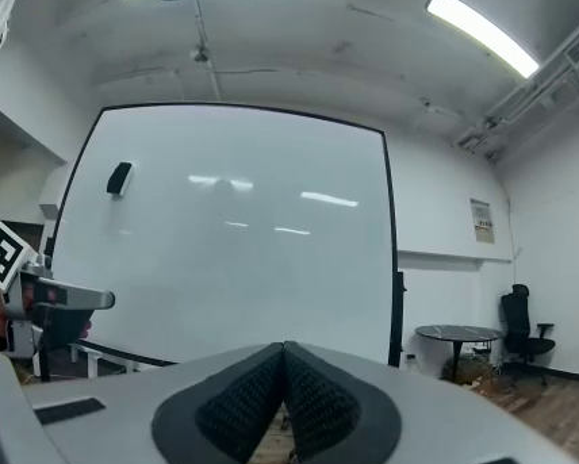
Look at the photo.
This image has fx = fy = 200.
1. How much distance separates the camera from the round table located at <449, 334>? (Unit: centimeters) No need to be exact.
about 143 centimeters
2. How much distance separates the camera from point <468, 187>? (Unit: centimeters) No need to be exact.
about 230 centimeters
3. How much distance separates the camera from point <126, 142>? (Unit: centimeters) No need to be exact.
about 66 centimeters
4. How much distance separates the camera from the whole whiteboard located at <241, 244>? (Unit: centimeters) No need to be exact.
about 62 centimeters
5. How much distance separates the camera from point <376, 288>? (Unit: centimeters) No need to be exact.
about 63 centimeters
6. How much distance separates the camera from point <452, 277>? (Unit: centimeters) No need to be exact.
about 204 centimeters
